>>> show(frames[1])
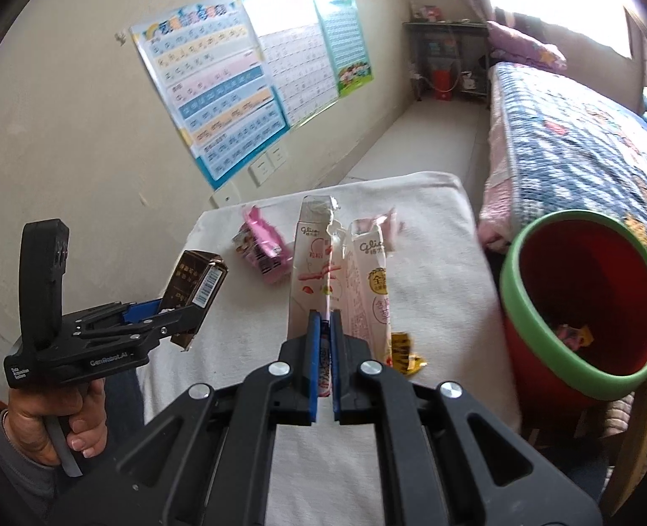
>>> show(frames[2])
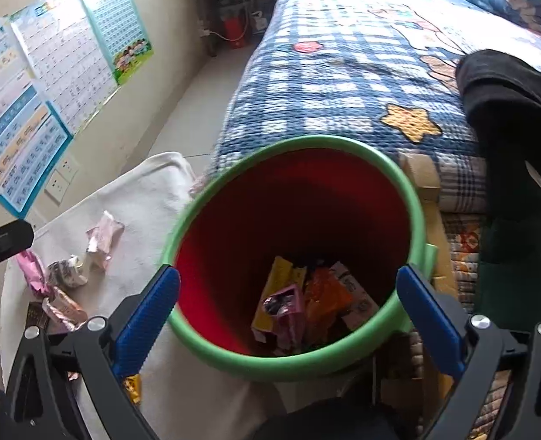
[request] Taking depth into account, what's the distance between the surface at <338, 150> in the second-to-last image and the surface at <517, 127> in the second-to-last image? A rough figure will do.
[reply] 89 centimeters
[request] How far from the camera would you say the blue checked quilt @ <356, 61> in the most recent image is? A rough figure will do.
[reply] 47 centimeters
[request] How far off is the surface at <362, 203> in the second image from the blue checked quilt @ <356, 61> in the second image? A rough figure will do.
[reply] 36 centimeters
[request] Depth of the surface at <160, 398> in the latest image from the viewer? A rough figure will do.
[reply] 24 centimeters
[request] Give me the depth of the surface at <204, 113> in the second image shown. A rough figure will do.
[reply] 139 centimeters
